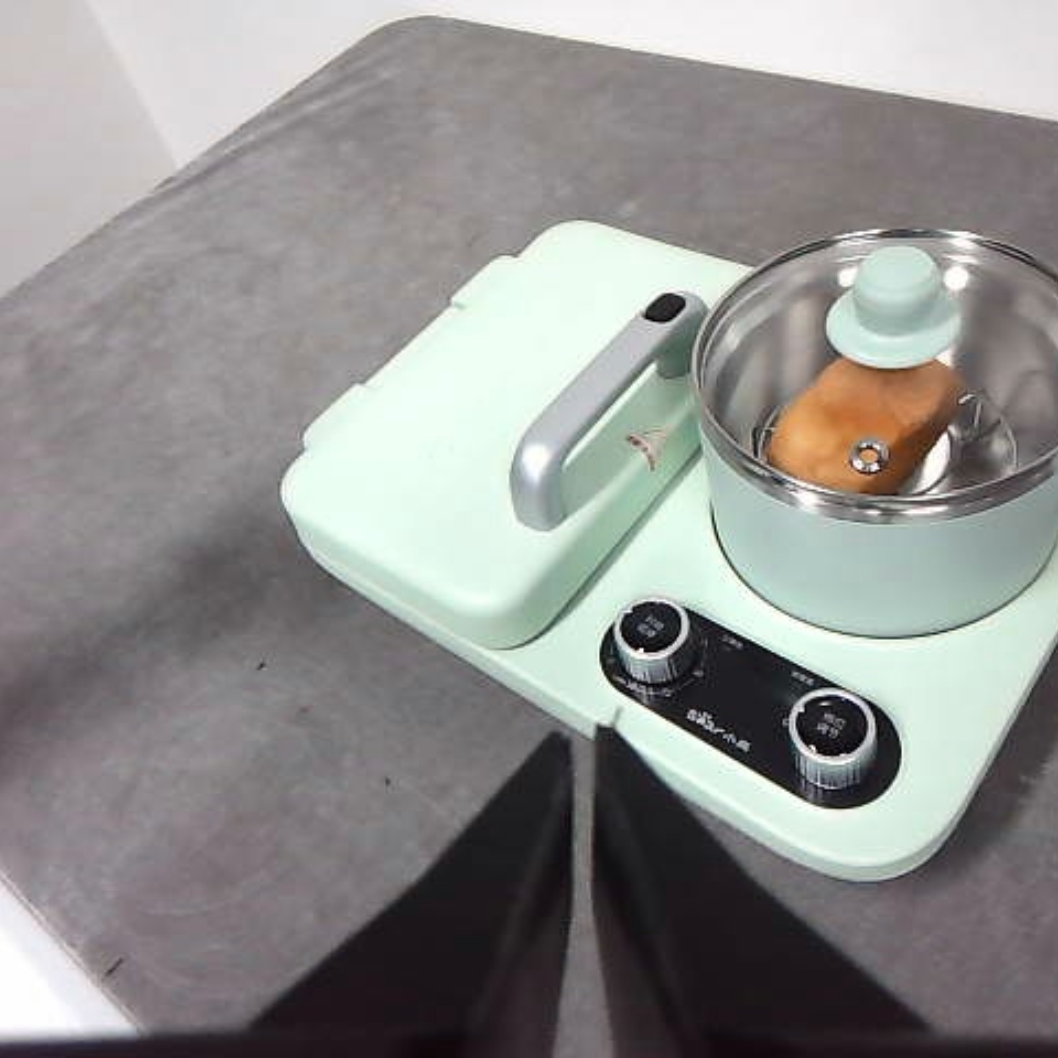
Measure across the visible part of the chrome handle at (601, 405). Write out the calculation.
Real size: about 13.6 cm
Endpoints: (514, 510), (694, 296)
Apparent size = sqrt((694 - 514)^2 + (510 - 296)^2) = 280 px
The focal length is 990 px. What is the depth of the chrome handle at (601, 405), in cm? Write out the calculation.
Distance from the camera = focal length * real size / apparent size = 990 * 13.6 / 280 = 48.1 cm
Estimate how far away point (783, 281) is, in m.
0.441
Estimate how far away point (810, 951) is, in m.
0.076
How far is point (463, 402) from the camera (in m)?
0.514
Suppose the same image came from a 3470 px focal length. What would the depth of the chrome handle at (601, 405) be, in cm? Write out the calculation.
Distance from the camera = focal length * real size / apparent size = 3470 * 13.6 / 280 = 168.5 cm
